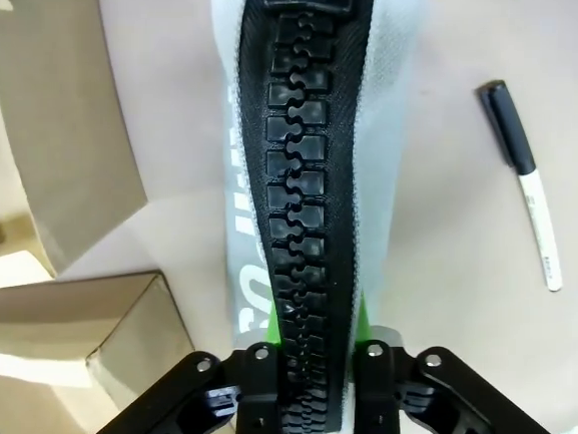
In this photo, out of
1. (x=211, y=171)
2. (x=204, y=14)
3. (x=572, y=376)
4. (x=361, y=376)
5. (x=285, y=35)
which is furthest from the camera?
(x=572, y=376)

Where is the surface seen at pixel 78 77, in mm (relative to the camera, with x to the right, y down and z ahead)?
(-99, -65, 144)

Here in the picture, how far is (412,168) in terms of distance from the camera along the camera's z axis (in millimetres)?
177

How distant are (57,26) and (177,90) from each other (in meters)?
0.071

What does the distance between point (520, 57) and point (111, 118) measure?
0.214 metres

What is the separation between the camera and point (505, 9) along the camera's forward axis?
14.2 cm

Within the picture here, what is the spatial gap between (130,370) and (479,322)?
0.207 m

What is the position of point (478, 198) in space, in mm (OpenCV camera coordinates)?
(102, -10, 179)

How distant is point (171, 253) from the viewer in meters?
0.206

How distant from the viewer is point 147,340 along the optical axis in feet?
0.590

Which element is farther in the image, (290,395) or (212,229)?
(212,229)

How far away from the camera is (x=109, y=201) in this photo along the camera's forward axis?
164mm

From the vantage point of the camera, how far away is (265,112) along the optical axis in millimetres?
76

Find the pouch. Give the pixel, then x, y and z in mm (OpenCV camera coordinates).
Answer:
(389, 120), at (46, -45, 161)

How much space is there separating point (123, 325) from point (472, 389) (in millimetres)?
159

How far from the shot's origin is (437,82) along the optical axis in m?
0.161

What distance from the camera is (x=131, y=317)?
176mm

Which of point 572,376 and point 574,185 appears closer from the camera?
point 574,185
